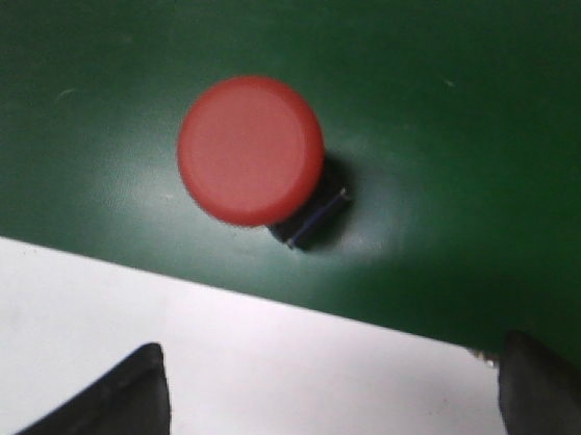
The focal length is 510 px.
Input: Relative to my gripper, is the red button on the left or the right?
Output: left
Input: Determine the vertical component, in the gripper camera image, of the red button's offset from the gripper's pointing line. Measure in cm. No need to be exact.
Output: up by 5
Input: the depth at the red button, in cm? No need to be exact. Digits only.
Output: 11
